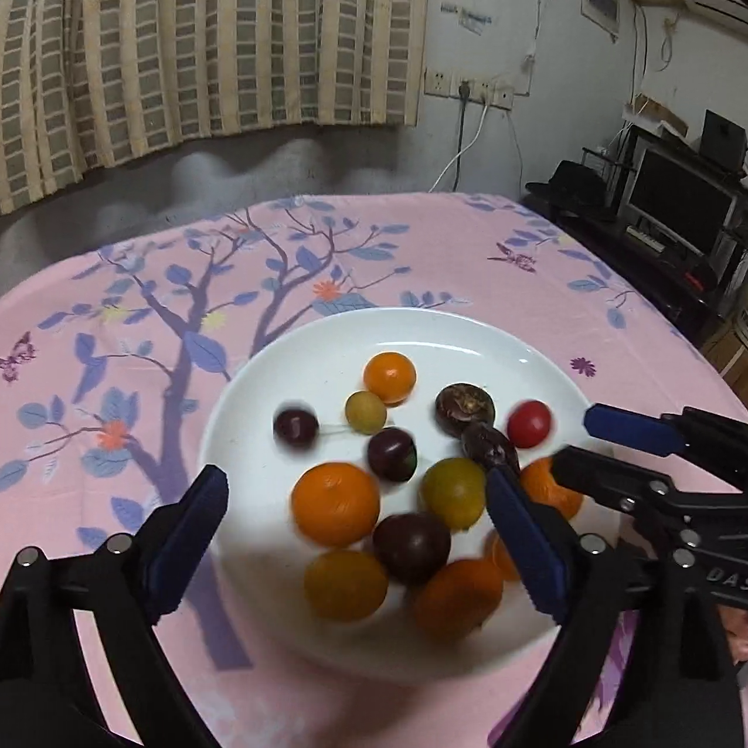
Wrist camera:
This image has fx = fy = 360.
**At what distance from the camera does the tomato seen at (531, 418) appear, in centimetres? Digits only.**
20.4

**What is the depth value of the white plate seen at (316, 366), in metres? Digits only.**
0.257

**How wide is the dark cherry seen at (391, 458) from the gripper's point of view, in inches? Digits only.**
1.1

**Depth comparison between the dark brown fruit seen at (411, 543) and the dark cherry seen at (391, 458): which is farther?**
dark cherry

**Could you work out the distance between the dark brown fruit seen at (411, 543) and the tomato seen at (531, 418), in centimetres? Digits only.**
11.3

